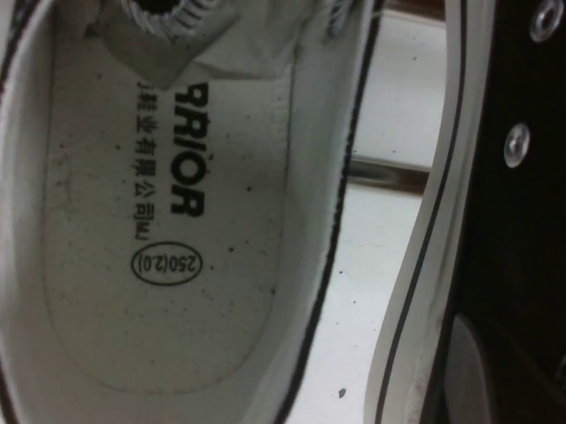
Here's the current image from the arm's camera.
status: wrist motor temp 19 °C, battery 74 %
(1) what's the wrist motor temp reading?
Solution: The wrist motor temp is 19 °C.
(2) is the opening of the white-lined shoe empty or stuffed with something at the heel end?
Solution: The heel end is empty, with the insole in plain view.
(3) Could you estimate how far the printed insole at (163,206) is from the camera? Answer in a sentence.
Solution: The camera is separated from the printed insole at (163,206) by 13.3 cm.
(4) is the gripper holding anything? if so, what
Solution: can't tell, no clear grip visible
(5) Straight-line distance, the printed insole at (163,206) to the surface at (215,229)? Answer in a sentence.
Solution: Going straight from the printed insole at (163,206) to the surface at (215,229) covers 1.4 cm.
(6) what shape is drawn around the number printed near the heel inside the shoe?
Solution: An oval outline is drawn around the number.
(7) Tell me how far into the scene the surface at (200,135) sits, measured from the camera. Answer in a sentence.
Solution: The surface at (200,135) lies at roughly 13.5 cm from the camera.
(8) How far from the camera would you say the surface at (364,105) is? Answer in a sentence.
Solution: The distance from the camera to the surface at (364,105) is 24.8 cm.
